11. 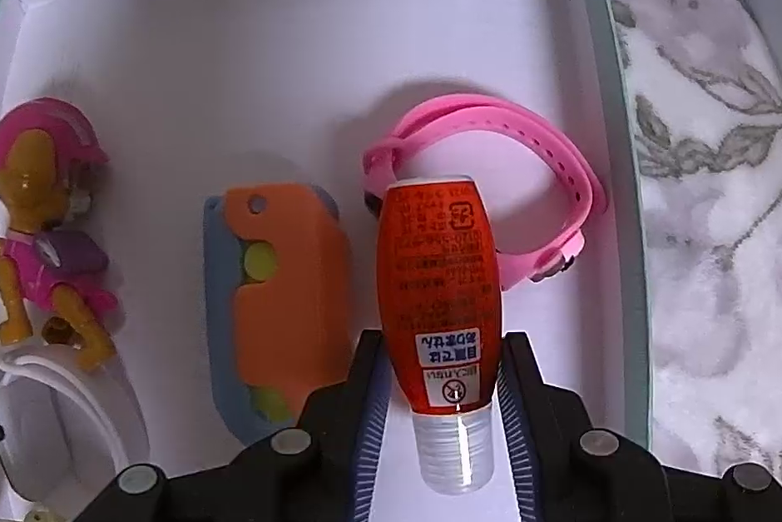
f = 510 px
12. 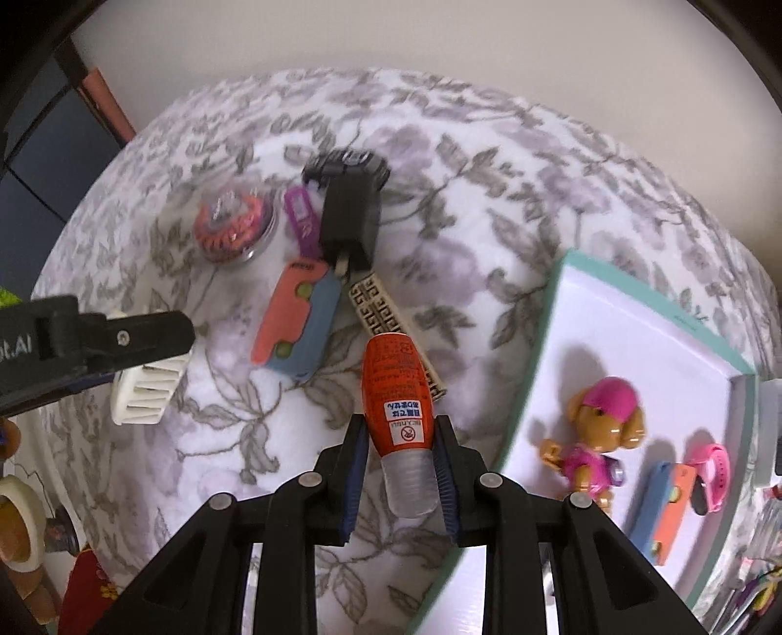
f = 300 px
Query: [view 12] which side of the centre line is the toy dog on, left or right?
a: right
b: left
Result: a
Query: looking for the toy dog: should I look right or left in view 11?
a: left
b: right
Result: a
